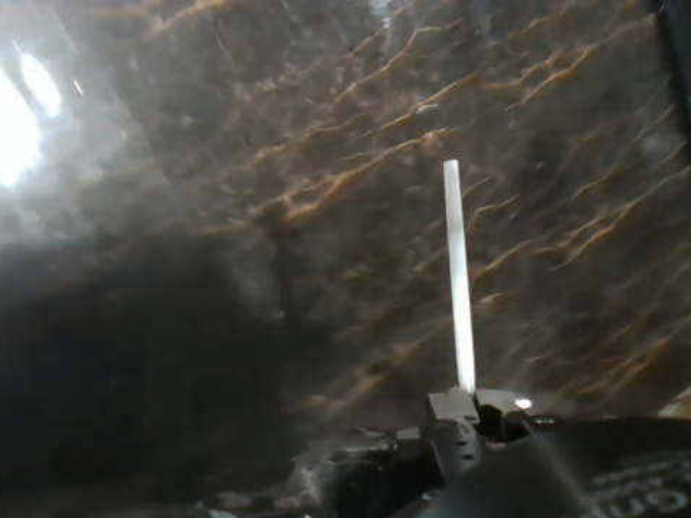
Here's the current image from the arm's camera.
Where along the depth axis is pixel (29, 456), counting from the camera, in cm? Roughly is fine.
38
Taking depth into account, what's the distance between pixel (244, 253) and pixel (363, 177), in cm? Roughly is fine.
12
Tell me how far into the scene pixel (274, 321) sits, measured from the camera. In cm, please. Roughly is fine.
47
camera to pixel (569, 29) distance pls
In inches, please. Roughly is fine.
24
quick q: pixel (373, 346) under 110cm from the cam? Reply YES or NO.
YES
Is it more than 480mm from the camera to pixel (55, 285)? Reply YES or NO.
NO
